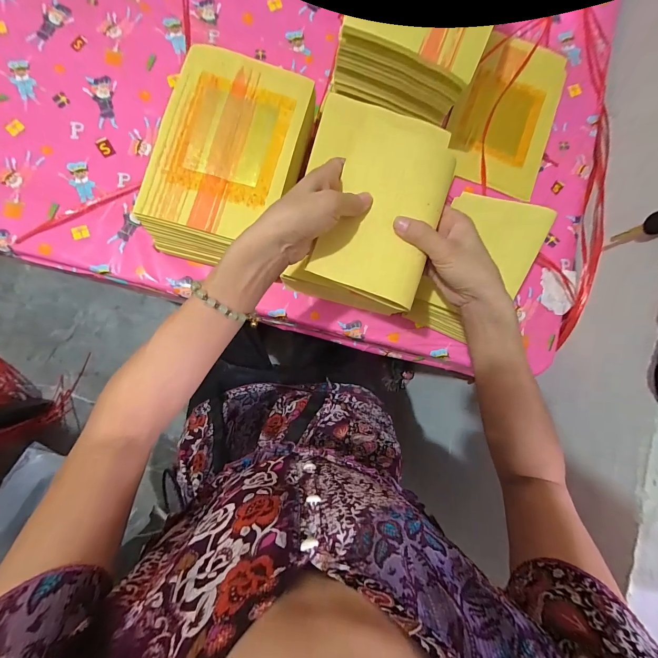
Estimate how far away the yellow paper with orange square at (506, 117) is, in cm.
49.4
